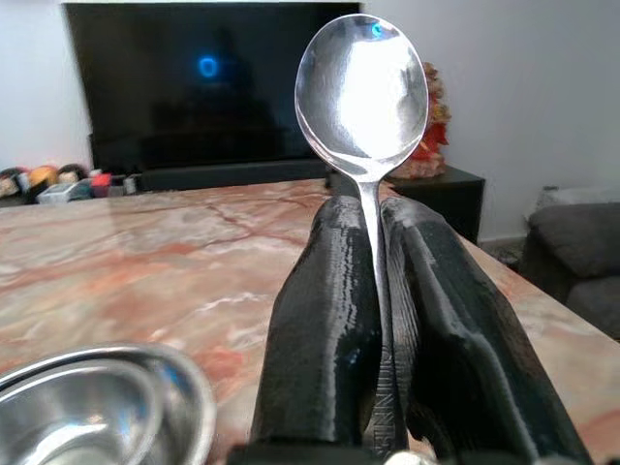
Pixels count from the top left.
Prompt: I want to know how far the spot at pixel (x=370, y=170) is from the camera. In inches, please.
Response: 4.6 in, roughly.

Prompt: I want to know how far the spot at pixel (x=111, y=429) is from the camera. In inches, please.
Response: 9.5 in, roughly.

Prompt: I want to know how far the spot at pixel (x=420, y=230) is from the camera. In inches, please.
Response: 3.0 in, roughly.

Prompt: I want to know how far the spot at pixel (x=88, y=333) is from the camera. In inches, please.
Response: 15.3 in, roughly.

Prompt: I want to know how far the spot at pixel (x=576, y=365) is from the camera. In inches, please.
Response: 12.6 in, roughly.

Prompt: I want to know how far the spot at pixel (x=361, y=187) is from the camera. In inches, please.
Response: 4.5 in, roughly.

